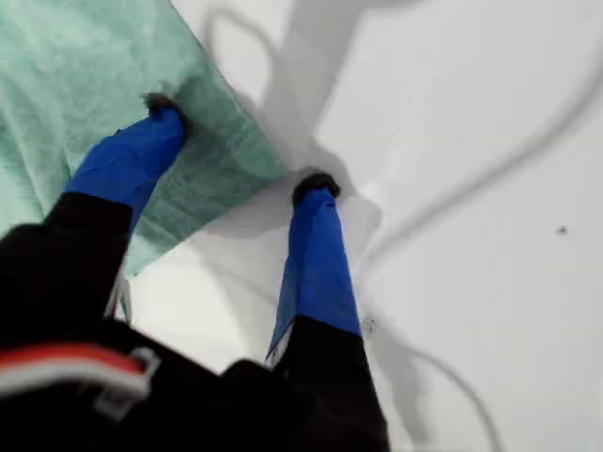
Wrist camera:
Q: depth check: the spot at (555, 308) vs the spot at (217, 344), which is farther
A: It would be the spot at (217, 344).
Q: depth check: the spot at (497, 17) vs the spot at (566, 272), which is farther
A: It would be the spot at (566, 272).
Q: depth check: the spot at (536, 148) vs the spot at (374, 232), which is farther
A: It would be the spot at (374, 232).
